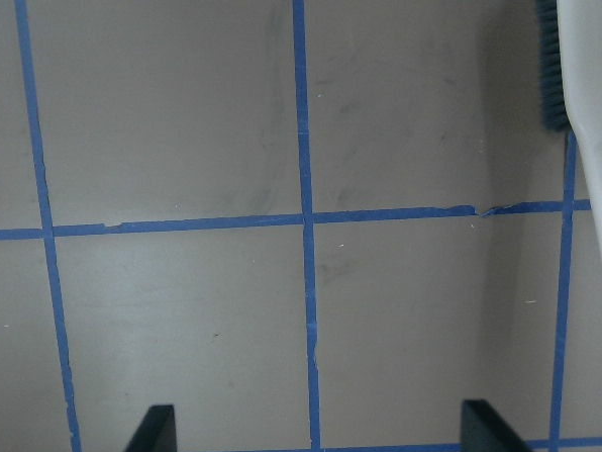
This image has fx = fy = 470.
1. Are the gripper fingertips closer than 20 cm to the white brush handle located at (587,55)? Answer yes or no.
No.
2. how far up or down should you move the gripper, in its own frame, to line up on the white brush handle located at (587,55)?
Up by 18.3 cm.
